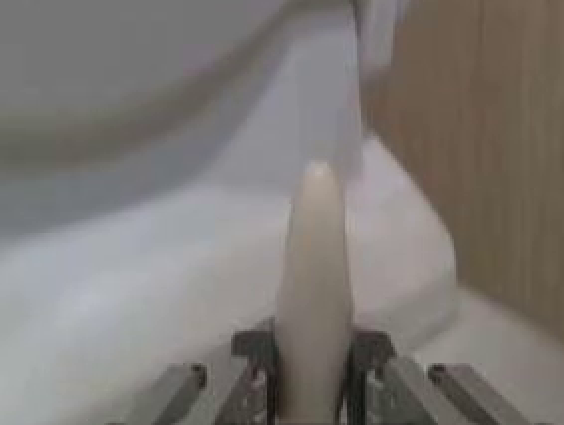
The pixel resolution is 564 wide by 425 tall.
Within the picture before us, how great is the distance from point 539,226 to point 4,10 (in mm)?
569

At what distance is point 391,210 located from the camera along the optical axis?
0.309 m

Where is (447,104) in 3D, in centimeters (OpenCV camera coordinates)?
(18.2, -9.0, 71.9)

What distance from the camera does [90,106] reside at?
24.4cm

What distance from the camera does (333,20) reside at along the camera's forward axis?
0.312 m

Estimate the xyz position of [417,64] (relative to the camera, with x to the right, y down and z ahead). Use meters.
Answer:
(0.154, -0.128, 0.741)

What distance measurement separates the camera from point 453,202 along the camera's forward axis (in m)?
0.732

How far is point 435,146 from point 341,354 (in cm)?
59.4

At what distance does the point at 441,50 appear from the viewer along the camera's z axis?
713mm

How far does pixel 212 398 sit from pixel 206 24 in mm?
154

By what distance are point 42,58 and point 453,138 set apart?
56.4 centimetres

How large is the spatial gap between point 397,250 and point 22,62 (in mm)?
170

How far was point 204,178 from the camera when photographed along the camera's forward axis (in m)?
0.291

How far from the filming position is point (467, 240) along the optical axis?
726 millimetres

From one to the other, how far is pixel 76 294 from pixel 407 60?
22.82 inches

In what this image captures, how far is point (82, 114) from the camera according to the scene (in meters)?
0.243

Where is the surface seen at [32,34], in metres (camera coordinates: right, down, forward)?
(-0.085, -0.046, 0.220)

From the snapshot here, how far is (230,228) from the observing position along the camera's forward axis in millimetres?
282
